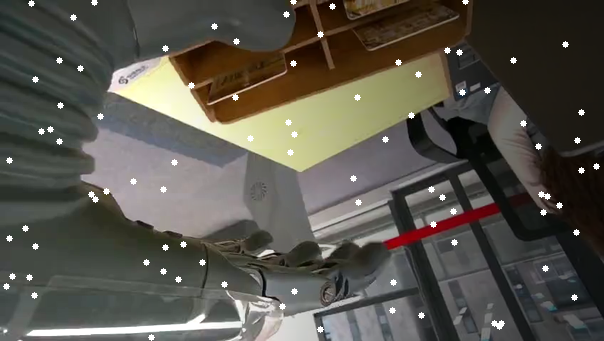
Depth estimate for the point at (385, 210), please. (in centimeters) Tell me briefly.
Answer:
Its depth is about 361.8 centimetres.
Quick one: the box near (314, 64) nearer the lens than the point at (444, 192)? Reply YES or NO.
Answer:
YES.
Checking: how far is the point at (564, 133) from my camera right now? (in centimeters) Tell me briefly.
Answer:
Roughly 19.1 centimetres from the viewpoint.
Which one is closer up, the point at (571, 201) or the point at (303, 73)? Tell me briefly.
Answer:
The point at (303, 73) is in front.
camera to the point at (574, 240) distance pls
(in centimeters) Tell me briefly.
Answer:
It's roughly 237.7 centimetres from the lens.
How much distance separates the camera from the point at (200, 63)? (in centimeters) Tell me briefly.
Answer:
About 22.4 centimetres.
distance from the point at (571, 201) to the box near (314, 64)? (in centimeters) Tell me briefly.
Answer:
About 87.3 centimetres.
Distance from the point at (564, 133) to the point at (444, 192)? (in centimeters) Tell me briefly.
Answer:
Approximately 343.2 centimetres.
